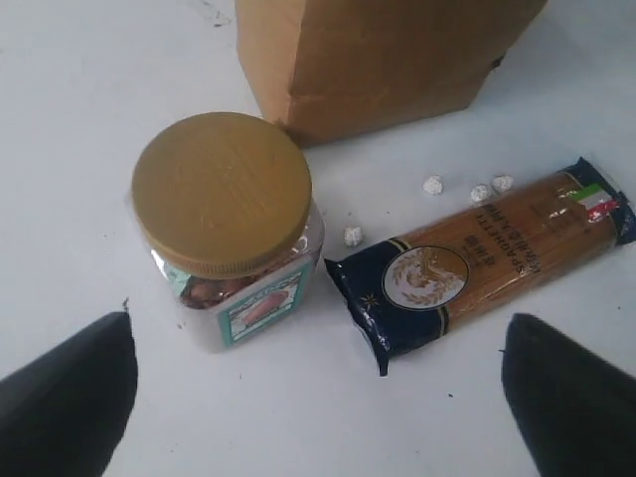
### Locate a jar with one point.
<224, 224>

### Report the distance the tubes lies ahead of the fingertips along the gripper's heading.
no tubes in this image

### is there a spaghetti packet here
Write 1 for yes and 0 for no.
1

